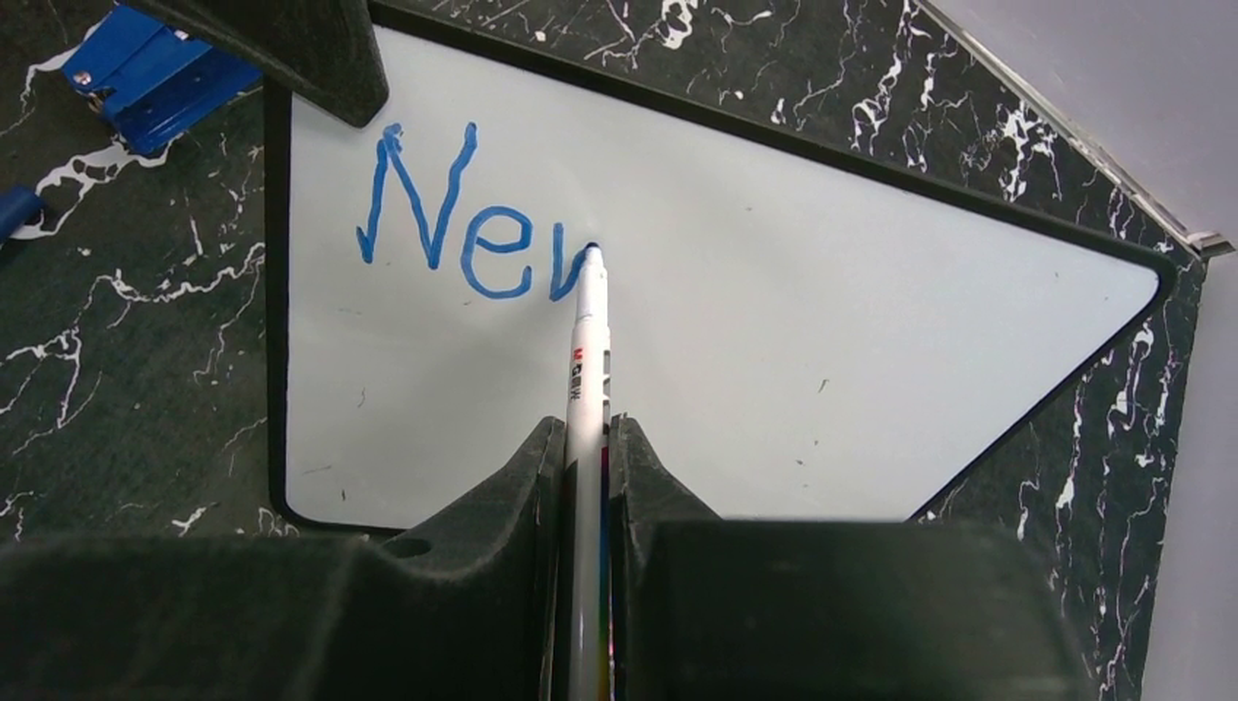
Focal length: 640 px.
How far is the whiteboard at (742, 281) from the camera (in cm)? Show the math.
Physical size ≈ 28.7 cm
Opposite edges: (286, 277), (1159, 286)
Size in pixels = √((1159 − 286)² + (286 − 277)²) = 873 px
Distance from the camera = focal length × physical size ÷ size in pixels = 640 × 28.7 ÷ 873 = 21.0 cm
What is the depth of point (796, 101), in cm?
43.9
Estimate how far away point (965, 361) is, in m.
0.235
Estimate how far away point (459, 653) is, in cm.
5.5
